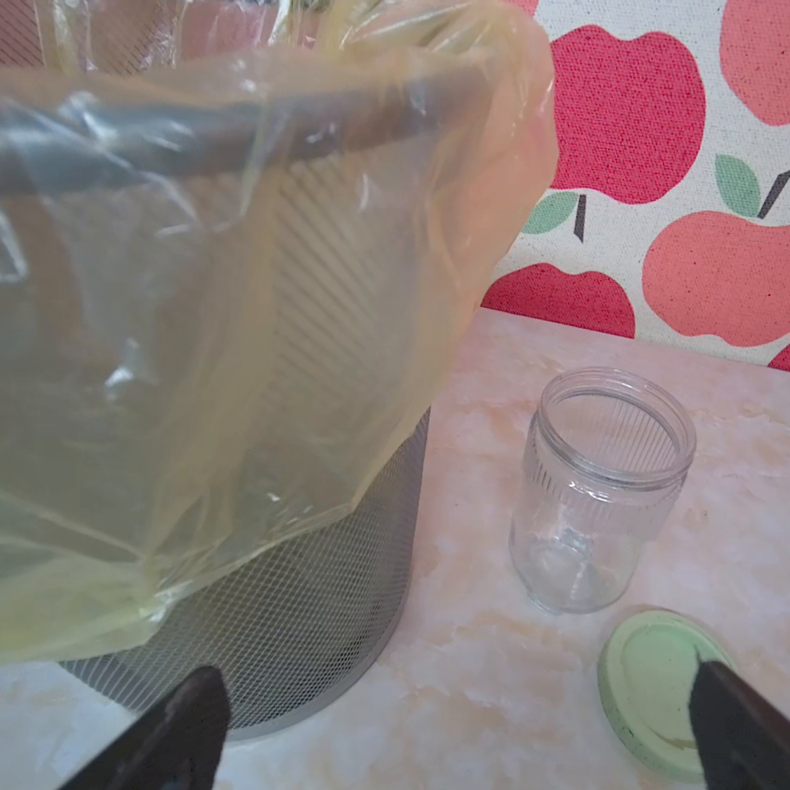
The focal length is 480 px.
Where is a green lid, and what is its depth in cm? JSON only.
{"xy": [659, 647], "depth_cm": 28.9}
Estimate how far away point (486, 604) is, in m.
0.307
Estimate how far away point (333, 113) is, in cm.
7.9
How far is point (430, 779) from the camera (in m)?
0.240
